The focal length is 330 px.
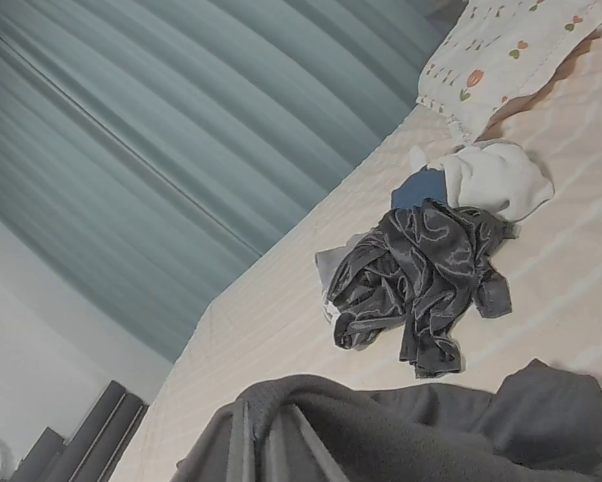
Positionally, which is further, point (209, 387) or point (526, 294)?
point (209, 387)

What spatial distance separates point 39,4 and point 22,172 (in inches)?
50.97

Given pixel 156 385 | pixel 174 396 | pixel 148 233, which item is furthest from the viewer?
pixel 156 385

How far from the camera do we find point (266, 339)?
0.92 meters

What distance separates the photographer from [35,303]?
226.9cm

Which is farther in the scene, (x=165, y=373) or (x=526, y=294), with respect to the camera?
(x=165, y=373)

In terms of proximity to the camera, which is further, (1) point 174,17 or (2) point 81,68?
(2) point 81,68

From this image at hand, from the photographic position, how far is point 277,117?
1.64m

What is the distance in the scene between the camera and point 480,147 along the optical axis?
503mm

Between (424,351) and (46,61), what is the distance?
95.85 inches

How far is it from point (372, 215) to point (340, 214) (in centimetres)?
25.0

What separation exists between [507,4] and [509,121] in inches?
16.38

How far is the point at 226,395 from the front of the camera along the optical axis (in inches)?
33.25

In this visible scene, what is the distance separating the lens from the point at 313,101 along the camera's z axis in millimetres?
1575

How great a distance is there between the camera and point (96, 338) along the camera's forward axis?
99.38 inches

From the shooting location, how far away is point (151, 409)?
1.30 meters

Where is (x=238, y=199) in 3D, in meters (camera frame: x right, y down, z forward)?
(-0.362, -0.241, 1.919)

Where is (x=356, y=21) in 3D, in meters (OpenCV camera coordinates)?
(0.280, -0.983, 1.357)

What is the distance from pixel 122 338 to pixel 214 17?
2.67 metres

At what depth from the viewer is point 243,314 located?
4.143 feet

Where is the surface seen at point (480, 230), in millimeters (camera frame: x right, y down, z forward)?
(253, -14, 449)

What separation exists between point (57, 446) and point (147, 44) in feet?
9.11

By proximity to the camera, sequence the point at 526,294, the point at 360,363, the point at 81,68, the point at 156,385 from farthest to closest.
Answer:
the point at 156,385 → the point at 81,68 → the point at 360,363 → the point at 526,294
